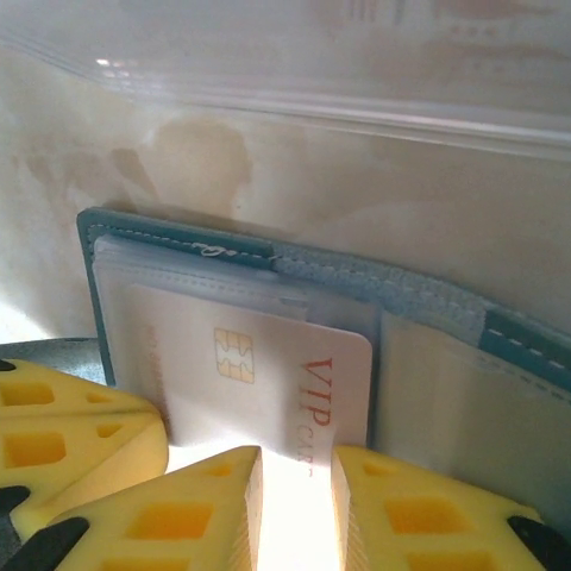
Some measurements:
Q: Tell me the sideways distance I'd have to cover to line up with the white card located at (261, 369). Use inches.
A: Just about 0.3 inches left.
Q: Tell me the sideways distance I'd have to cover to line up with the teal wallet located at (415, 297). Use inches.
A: Just about 0.7 inches right.
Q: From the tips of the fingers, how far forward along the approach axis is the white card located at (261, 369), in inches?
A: Estimated 0.3 inches.
